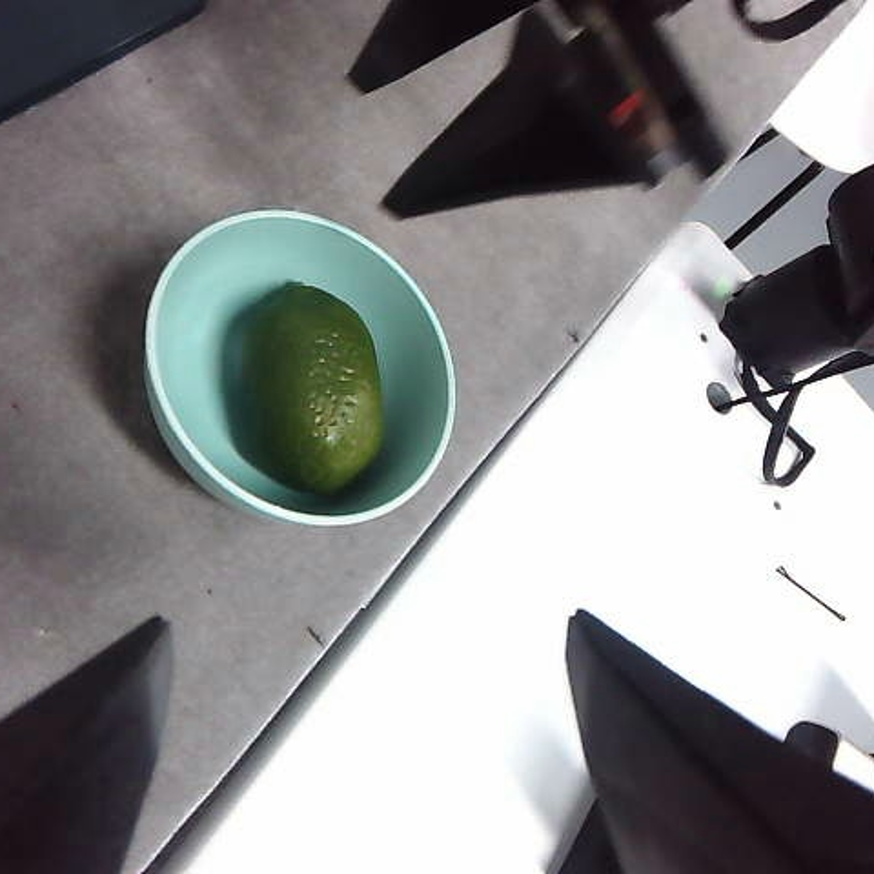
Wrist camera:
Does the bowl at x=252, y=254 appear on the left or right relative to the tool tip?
Left.
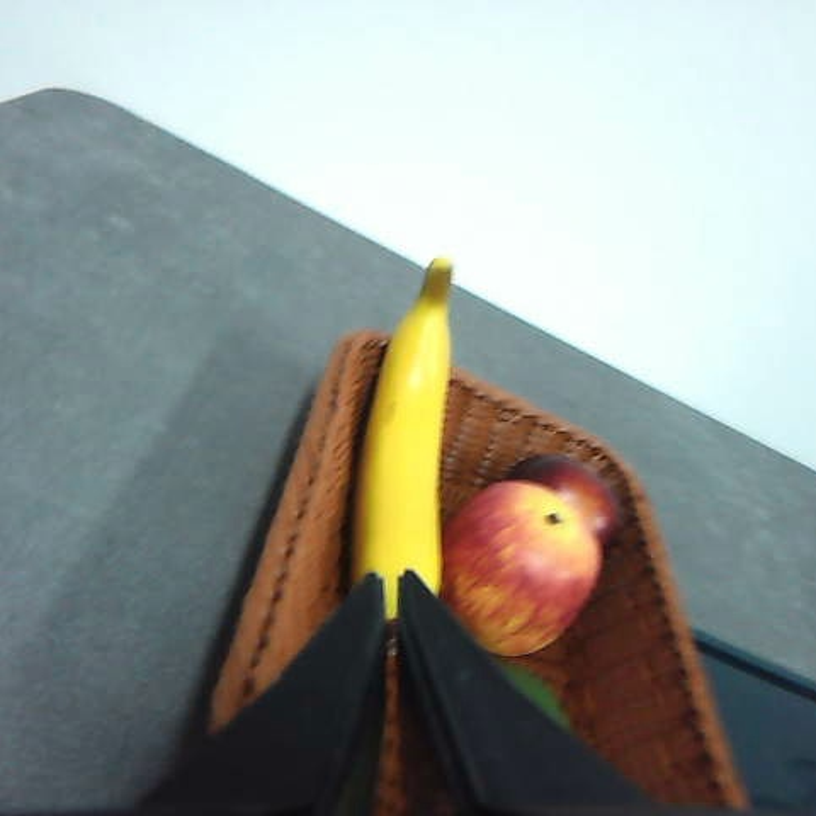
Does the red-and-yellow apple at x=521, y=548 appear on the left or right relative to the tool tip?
Right.
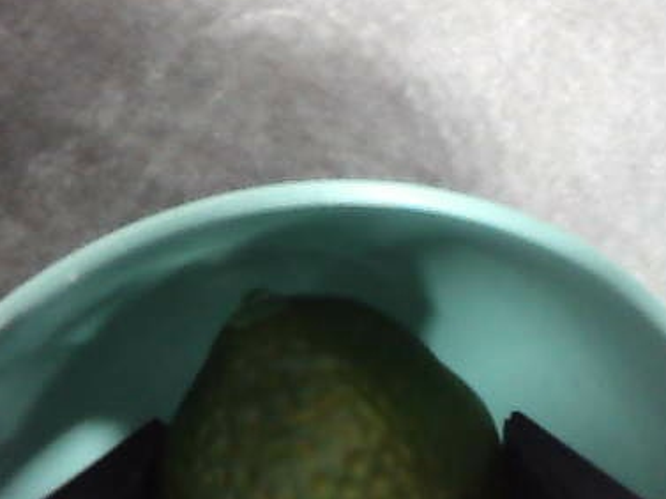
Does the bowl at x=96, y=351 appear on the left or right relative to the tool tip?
Left.
